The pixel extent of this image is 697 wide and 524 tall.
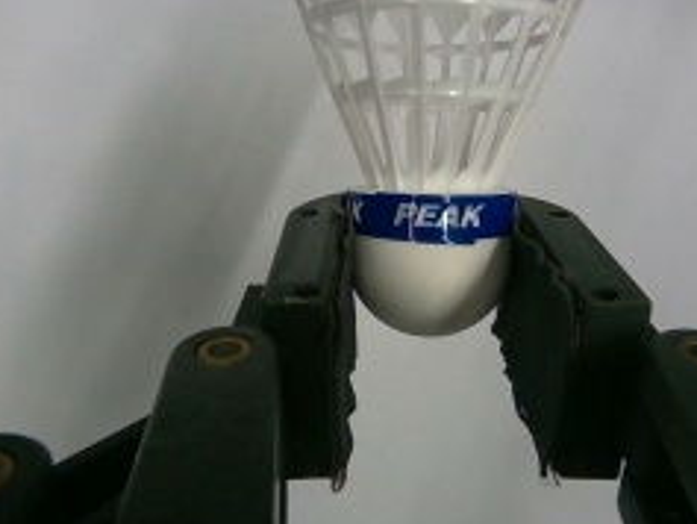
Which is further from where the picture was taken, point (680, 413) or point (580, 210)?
point (580, 210)

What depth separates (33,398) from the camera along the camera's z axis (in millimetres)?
229

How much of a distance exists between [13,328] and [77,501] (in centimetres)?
18.7

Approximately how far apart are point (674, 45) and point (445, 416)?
0.173 meters

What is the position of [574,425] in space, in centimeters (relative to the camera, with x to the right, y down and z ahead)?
(2.8, 2.0, 7.8)

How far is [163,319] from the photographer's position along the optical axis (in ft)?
0.763

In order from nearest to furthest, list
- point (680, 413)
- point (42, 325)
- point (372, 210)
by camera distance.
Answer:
point (680, 413) < point (372, 210) < point (42, 325)

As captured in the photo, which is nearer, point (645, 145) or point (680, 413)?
point (680, 413)

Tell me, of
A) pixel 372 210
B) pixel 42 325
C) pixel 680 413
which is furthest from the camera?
pixel 42 325

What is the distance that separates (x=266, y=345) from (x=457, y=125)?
0.115 ft

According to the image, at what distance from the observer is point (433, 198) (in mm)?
83

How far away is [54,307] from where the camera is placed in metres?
0.231

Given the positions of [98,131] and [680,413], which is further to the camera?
[98,131]

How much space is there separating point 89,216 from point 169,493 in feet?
0.655

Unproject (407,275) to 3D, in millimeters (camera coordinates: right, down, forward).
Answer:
(8, 2, 88)

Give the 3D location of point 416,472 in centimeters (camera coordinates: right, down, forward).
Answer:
(2.5, 7.6, 23.4)

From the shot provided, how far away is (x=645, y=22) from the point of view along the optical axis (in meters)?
0.248

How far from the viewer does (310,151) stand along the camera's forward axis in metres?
0.239

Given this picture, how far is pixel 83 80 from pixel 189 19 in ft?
0.150

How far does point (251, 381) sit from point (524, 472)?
195 millimetres

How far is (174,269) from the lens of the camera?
23.4 cm

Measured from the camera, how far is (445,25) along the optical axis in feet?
0.233

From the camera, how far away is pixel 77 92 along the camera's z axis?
236 mm
